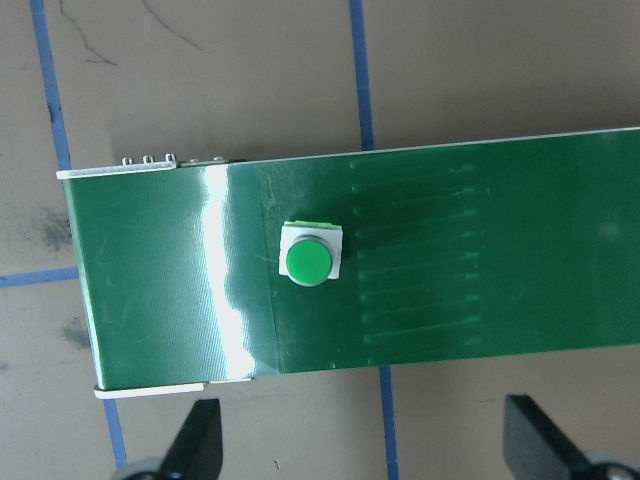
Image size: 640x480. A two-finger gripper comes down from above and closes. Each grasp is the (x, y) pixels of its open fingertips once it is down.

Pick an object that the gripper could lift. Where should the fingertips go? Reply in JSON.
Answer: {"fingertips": [[264, 243], [357, 254]]}

